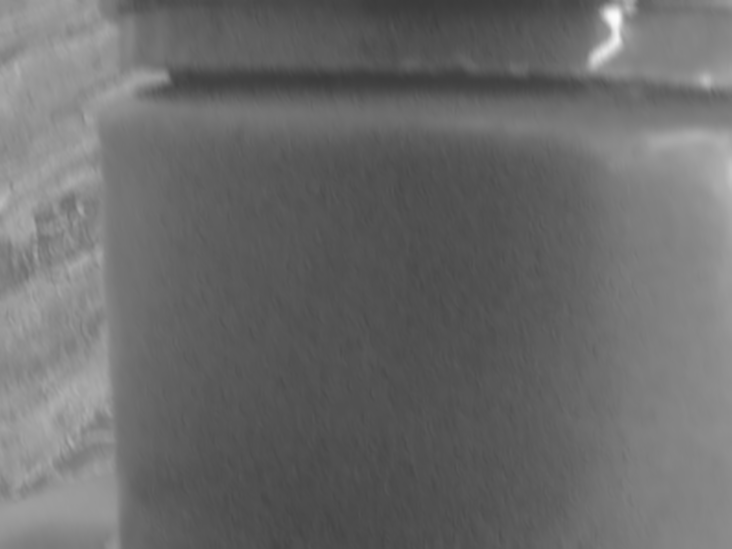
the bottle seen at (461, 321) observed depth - 1.7 inches
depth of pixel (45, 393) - 12.3 inches
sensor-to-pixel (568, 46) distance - 1.7 inches
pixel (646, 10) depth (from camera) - 1.7 inches
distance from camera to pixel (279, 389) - 1.9 inches
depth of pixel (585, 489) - 1.8 inches
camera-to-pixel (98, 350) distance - 12.8 inches
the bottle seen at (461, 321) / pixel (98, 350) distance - 12.1 inches
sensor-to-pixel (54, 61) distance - 16.5 inches
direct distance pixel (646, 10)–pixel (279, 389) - 1.3 inches
